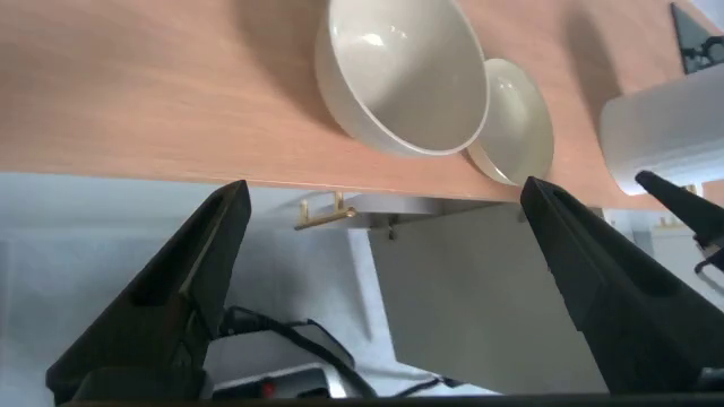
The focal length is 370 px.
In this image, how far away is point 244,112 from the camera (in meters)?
0.24

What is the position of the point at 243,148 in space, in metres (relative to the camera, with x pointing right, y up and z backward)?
(-0.074, 0.038, -0.234)

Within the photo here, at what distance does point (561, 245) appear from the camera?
0.12m

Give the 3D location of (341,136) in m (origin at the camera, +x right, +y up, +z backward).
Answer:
(-0.015, 0.055, -0.279)

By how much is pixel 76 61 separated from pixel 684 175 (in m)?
0.64

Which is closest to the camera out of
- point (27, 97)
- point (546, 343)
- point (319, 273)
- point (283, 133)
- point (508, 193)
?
point (27, 97)

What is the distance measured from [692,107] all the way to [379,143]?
0.48m

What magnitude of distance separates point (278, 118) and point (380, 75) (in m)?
0.11

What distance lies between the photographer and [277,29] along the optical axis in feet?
0.87

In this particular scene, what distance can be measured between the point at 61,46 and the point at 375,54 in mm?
210

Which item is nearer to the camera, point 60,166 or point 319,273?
point 60,166

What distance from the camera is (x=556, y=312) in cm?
64.3

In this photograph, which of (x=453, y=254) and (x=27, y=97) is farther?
(x=453, y=254)

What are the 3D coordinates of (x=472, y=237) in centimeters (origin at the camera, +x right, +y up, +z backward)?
(23.5, -6.2, -78.0)

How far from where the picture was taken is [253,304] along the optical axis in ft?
3.25

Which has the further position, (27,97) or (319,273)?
(319,273)

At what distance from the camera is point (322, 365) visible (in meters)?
0.81

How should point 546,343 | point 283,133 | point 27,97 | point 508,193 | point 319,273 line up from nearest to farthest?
point 27,97, point 283,133, point 508,193, point 546,343, point 319,273

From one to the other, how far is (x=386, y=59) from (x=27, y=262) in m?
0.83

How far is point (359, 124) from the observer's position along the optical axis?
24.2 cm

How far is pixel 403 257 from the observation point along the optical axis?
0.99m

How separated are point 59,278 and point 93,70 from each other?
2.527ft

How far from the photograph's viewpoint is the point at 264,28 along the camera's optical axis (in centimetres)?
26.0
